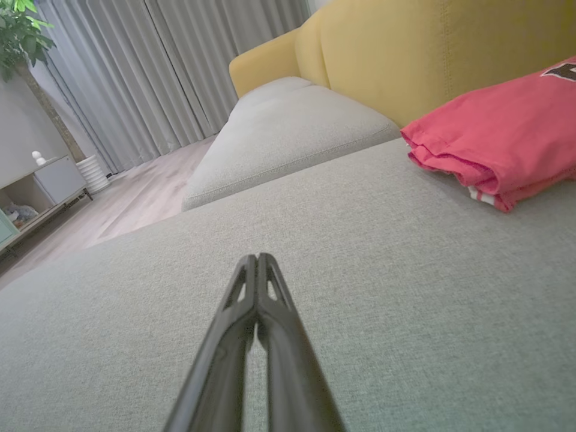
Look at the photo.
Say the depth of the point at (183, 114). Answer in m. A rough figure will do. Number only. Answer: 3.53
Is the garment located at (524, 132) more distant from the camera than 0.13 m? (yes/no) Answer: yes
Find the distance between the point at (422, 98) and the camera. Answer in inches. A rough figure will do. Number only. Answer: 25
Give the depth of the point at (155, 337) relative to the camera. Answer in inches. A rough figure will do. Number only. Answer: 9
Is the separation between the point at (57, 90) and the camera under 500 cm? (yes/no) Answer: yes
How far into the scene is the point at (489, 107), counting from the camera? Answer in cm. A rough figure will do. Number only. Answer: 31
